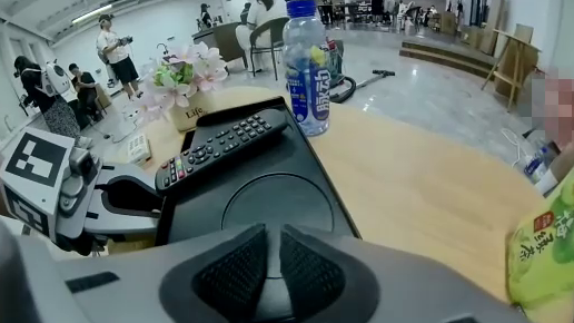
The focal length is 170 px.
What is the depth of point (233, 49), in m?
2.366
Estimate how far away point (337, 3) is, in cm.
413.5
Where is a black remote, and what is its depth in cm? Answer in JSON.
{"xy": [196, 162], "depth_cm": 15.4}
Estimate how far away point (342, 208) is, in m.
0.109
